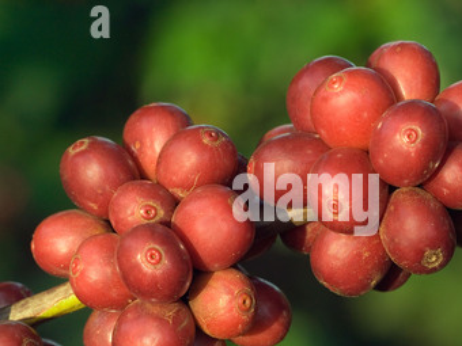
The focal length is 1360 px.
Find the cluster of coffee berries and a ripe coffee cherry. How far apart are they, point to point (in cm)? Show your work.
Cluster of coffee berries: pixel (162, 250), depth ≈ 21.3 cm
Ripe coffee cherry: pixel (408, 143), depth ≈ 21.0 cm
Difference in the image plane ≈ 4.2 cm
Depth difference = 21.3 - 21.0 = 0.3 cm
Distance = √(difference in the image plane² + depth difference²) = √(4.2² + 0.3²) = 4.2 cm
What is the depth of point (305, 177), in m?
0.22
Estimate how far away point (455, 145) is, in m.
0.22
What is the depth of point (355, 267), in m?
0.22
